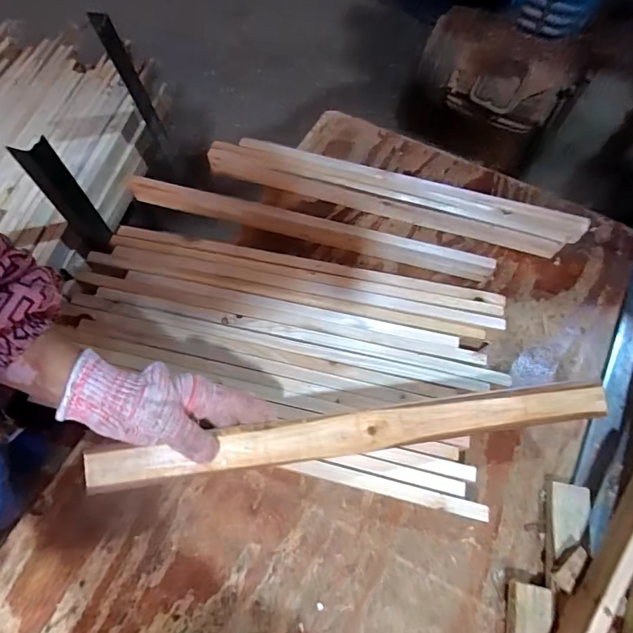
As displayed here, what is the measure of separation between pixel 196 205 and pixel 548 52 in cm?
74.7

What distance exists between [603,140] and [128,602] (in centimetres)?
105.3

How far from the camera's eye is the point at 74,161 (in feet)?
2.694

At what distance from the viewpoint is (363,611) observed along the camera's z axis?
17.34 inches

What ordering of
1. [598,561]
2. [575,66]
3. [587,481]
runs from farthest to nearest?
[575,66] > [587,481] > [598,561]

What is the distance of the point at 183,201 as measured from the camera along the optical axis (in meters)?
0.602

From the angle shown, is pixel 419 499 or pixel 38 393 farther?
pixel 419 499

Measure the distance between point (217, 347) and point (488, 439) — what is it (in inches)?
12.85

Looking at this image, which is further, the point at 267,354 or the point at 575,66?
the point at 575,66

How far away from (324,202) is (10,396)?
1.520 ft

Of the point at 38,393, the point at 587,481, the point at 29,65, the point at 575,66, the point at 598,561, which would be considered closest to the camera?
the point at 38,393

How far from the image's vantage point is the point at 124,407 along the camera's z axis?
0.344 metres

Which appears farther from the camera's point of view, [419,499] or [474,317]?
[474,317]

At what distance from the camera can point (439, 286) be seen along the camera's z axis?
547 mm

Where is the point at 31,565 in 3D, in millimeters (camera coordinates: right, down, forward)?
(-287, 252, 445)

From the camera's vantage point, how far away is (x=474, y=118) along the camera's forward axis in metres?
0.982

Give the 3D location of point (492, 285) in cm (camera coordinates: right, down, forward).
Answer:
(23.5, -4.1, 58.9)

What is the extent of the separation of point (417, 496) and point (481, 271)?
0.292 meters

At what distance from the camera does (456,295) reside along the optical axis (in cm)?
54.0

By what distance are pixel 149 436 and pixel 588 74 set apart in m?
0.920

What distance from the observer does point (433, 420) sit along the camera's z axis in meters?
0.423

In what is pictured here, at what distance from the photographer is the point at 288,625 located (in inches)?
17.14

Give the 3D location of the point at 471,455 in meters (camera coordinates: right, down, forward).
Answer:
(0.174, 0.156, 0.496)
